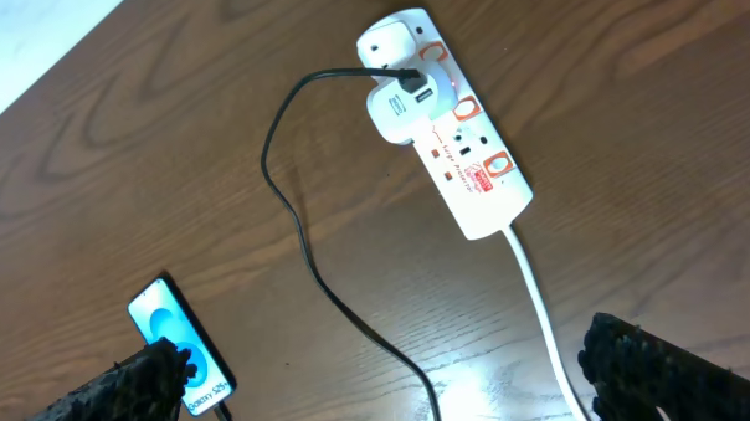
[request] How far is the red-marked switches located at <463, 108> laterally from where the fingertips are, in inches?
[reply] 3.1 in to the right
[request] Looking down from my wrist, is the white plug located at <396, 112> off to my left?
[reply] Nope
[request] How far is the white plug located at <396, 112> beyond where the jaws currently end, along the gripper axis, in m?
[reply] 0.250 m
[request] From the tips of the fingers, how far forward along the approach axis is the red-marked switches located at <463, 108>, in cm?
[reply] 27.1 cm
